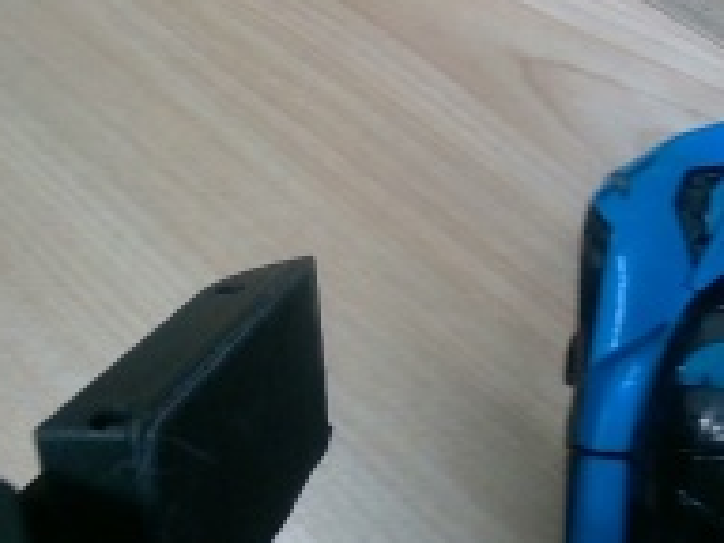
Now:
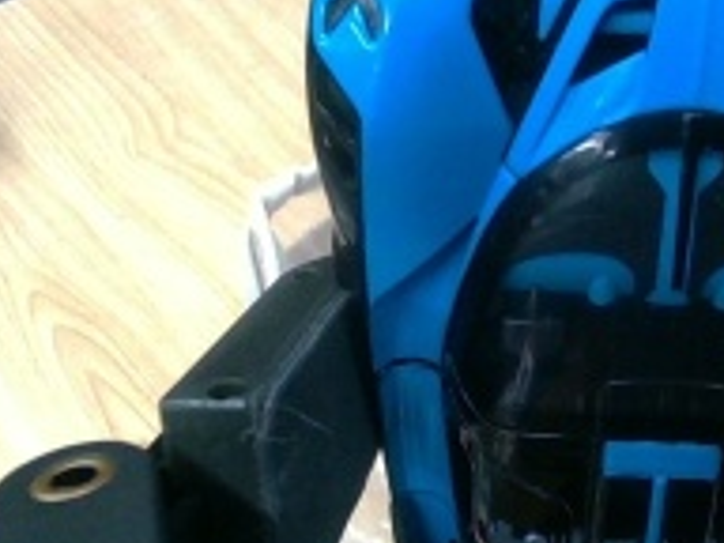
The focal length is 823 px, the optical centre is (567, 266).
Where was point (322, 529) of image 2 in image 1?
on the gripper
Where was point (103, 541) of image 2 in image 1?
on the gripper
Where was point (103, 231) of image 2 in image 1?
out of view
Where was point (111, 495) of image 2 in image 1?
on the gripper
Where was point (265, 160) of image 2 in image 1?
out of view
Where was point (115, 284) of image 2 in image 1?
out of view
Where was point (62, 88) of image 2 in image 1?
out of view
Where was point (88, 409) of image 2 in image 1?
out of view
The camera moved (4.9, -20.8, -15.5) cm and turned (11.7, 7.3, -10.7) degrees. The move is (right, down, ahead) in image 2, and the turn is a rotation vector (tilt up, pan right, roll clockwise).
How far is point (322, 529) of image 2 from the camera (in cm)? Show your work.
Match in image 1: it moves with the camera, so can't triangulate
Depth ≈ 7.9 cm
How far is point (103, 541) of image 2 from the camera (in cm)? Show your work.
Match in image 1: it moves with the camera, so can't triangulate
Depth ≈ 5.7 cm
